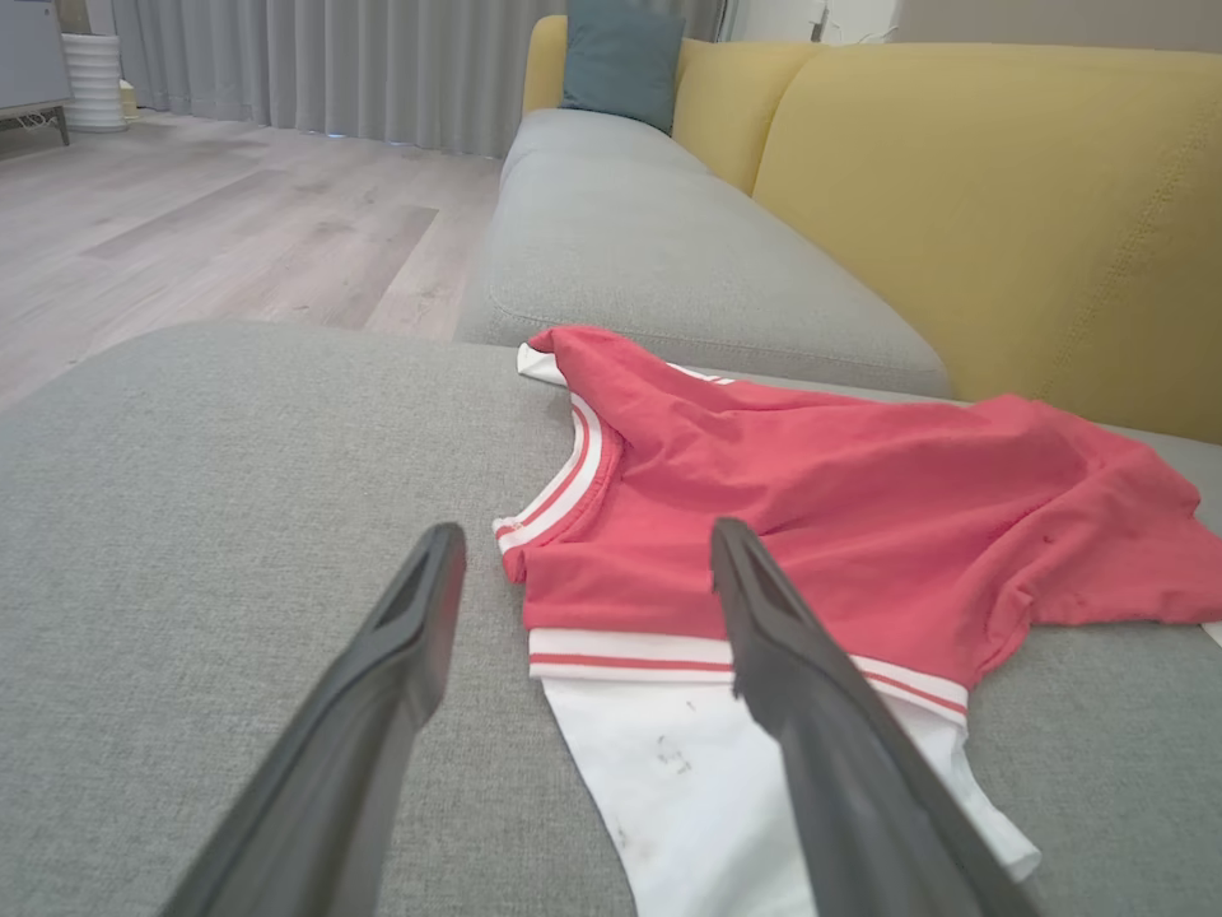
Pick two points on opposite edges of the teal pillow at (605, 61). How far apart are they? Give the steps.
Physical size ≈ 43.9 cm
Edge pixels: (565, 56), (675, 70)
Size in the image = √((675 − 565)² + (70 − 56)²) = 111 px
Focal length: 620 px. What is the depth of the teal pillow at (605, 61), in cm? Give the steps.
Distance = focal length × physical size / size in the image = 620 × 43.9 / 111 = 245.2 cm
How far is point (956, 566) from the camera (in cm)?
28.0
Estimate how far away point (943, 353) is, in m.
0.767
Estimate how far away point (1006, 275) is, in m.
0.685
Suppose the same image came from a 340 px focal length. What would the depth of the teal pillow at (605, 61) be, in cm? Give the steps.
Distance = focal length × physical size / size in the image = 340 × 43.9 / 111 = 134.5 cm
